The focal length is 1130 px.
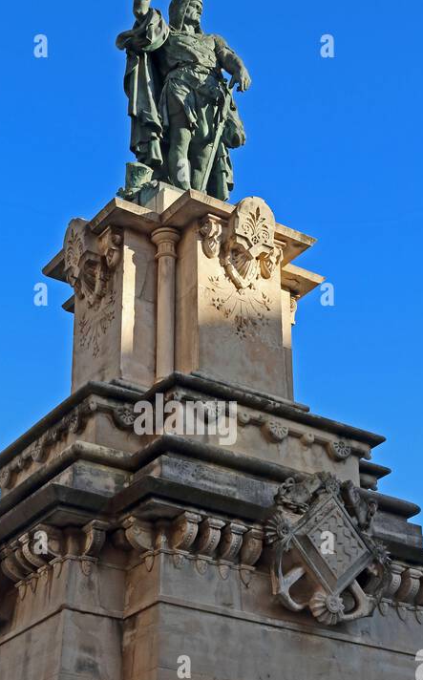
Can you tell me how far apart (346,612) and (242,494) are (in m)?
1.86

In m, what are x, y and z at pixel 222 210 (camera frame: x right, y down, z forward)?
(0.16, -1.80, 16.23)

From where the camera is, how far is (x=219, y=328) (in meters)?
15.6

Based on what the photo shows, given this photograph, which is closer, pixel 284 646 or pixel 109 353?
pixel 284 646

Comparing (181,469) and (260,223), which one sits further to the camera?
(260,223)

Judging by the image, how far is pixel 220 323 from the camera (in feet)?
51.3

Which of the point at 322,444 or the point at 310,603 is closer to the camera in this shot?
the point at 310,603

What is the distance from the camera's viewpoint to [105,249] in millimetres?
16442

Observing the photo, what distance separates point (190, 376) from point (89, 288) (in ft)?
10.7

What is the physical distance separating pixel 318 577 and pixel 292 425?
275 centimetres

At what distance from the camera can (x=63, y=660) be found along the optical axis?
37.5ft

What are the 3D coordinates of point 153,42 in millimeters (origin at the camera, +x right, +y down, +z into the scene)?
(-922, -4646, 18429)

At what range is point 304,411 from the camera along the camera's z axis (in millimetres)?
15035

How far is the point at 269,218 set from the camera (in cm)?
1655

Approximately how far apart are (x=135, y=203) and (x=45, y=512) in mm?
6030

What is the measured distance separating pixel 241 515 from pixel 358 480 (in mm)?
3489

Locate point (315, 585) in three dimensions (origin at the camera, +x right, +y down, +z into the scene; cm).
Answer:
(118, 277, 1262)

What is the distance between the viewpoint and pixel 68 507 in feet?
39.7

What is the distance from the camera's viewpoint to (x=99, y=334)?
1615 cm

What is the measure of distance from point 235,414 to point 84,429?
190 centimetres

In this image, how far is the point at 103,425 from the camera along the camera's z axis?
45.8ft
